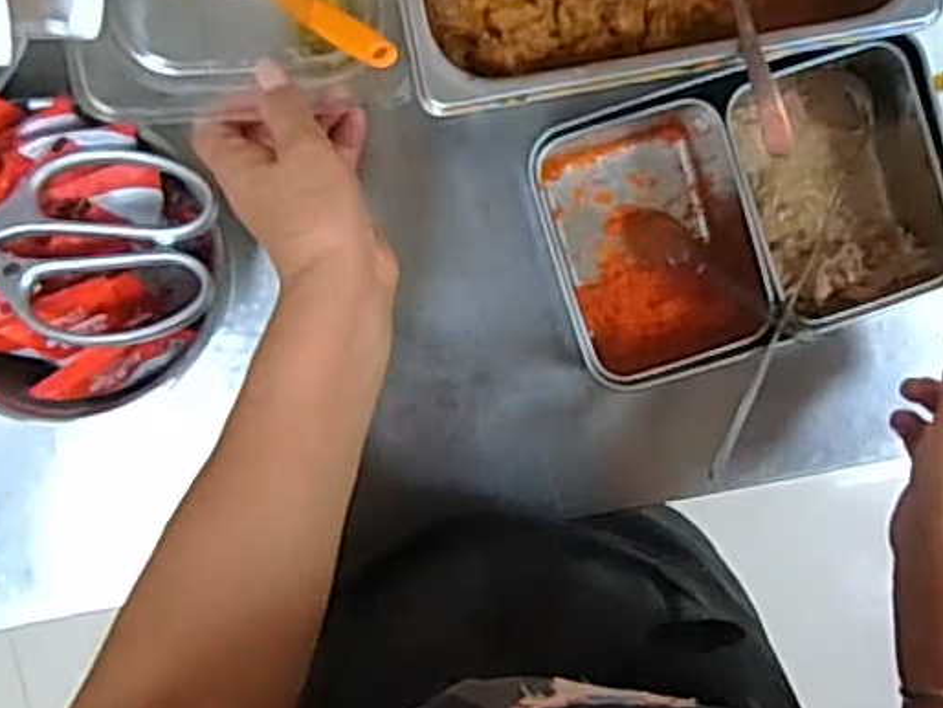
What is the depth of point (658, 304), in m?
0.560
